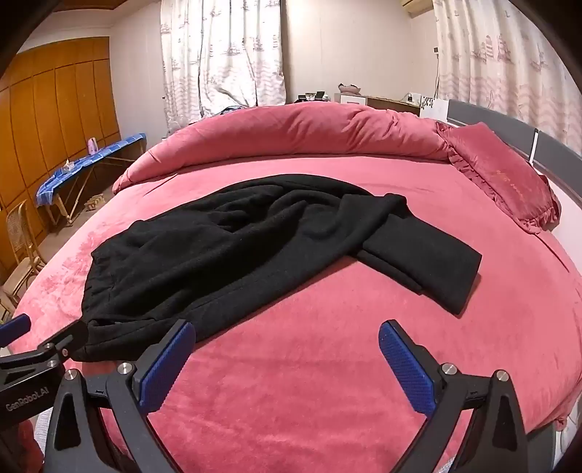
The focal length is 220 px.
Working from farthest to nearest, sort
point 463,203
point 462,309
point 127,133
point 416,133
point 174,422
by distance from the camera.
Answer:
1. point 127,133
2. point 416,133
3. point 463,203
4. point 462,309
5. point 174,422

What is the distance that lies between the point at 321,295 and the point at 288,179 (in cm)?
29.2

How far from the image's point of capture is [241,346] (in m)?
0.269

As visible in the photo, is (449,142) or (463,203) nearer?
(463,203)

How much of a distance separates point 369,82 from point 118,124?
3490mm

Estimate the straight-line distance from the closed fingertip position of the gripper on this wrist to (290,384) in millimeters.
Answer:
153

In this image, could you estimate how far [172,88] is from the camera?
1.889 m

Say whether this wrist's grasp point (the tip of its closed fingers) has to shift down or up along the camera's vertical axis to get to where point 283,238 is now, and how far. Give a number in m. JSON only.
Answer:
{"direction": "up", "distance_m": 0.062}

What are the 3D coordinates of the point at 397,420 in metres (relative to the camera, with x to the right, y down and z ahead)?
(0.128, 0.190, 0.184)

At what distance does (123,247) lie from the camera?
15.12 inches

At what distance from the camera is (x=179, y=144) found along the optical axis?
717 millimetres

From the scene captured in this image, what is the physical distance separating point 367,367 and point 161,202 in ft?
2.193

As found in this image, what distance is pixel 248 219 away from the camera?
0.431m

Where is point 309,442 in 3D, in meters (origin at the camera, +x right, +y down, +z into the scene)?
(0.026, 0.202, 0.179)

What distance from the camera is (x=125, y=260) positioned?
0.349 m

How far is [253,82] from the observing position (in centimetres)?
183.4

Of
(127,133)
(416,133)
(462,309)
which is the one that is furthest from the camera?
(127,133)

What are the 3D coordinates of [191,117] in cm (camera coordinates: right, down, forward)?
(-106.7, -155.3, 206.4)

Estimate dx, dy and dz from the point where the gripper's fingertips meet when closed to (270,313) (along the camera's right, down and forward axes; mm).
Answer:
(-22, 44, 174)

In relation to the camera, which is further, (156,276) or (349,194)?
(349,194)

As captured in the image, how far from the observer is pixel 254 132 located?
71.4 centimetres

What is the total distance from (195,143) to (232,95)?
1.686 m

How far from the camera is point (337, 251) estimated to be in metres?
0.367

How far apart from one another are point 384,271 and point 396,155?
2.590 feet

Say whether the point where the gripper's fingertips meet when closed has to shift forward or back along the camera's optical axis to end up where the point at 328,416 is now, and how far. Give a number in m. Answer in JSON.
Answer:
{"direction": "forward", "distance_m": 0.070}

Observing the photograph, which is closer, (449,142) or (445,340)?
(445,340)

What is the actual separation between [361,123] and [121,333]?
3.183 ft
